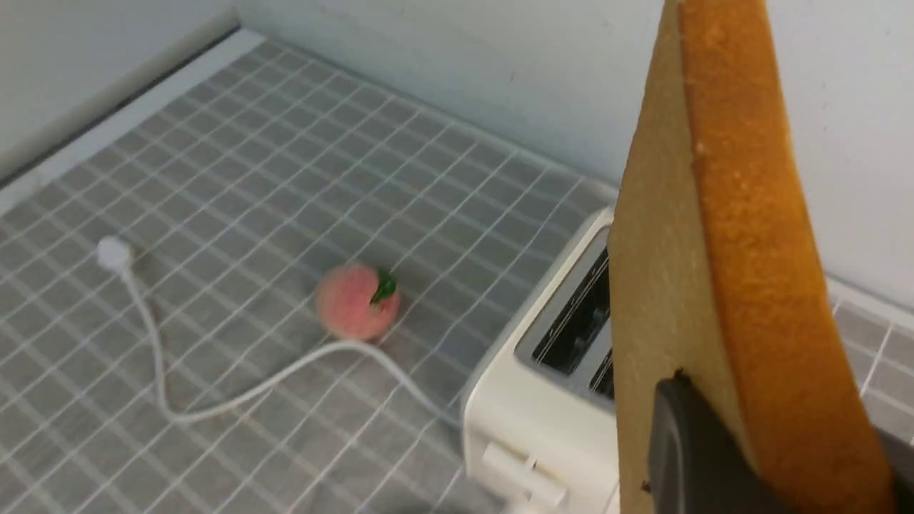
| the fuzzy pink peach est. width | 7.6 cm |
